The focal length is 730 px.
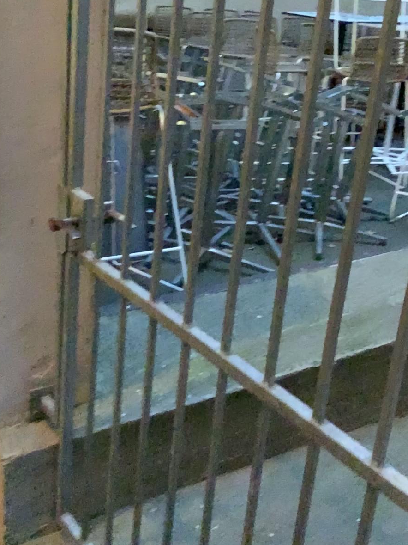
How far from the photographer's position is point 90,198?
1.81 metres

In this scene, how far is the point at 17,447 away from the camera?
2106mm

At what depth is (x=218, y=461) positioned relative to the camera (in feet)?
7.50

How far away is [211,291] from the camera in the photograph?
10.1ft

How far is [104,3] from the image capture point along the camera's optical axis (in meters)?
1.68

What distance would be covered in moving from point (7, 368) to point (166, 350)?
0.56 m

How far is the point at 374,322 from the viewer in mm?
2967

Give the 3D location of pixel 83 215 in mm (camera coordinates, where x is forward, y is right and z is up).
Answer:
(1859, -307, 145)

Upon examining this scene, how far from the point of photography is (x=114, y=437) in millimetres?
2229

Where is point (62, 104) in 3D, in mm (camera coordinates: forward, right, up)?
(1883, -367, 436)

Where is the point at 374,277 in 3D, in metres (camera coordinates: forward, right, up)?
(3.39, 0.79, -0.02)

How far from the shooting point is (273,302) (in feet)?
3.96

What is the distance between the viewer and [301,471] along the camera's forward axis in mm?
1292
